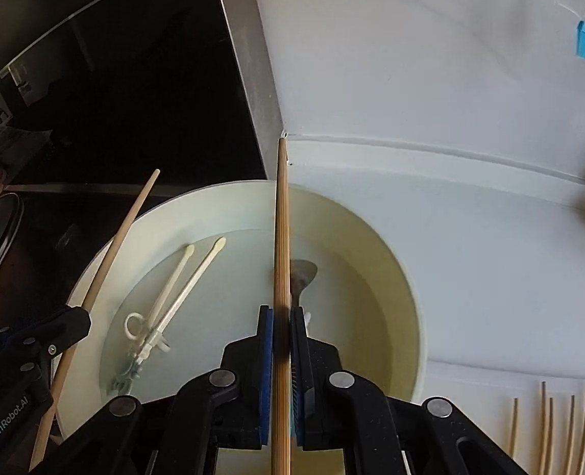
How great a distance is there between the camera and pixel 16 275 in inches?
7.61

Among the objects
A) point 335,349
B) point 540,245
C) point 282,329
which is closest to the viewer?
point 335,349

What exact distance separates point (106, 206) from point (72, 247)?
142 millimetres

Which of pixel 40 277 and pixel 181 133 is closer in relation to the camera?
pixel 40 277

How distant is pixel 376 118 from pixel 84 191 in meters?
0.523

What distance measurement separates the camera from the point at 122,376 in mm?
227

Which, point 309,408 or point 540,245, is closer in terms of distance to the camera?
point 309,408

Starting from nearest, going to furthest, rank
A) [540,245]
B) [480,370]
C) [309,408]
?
[309,408] < [480,370] < [540,245]

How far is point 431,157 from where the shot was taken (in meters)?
0.360

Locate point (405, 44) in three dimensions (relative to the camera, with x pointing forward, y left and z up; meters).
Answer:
(0.276, -0.123, 0.207)

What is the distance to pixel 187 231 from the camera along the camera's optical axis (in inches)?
12.41

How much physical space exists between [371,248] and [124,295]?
0.246 meters

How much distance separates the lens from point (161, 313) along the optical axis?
27.5cm

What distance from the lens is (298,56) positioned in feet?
1.059

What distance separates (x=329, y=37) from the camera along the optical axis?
29.5cm

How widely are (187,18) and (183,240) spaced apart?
23.0 centimetres

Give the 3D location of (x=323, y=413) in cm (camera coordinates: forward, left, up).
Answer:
(7.1, -0.8, -4.5)

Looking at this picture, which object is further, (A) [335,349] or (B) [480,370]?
(B) [480,370]

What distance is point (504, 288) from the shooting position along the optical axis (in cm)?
26.1

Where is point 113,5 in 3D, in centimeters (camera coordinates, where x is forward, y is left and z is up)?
(22.4, 18.6, 25.1)

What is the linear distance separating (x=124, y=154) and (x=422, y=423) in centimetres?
47.8

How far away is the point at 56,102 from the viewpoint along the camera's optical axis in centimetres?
35.7

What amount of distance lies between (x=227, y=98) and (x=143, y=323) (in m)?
0.237
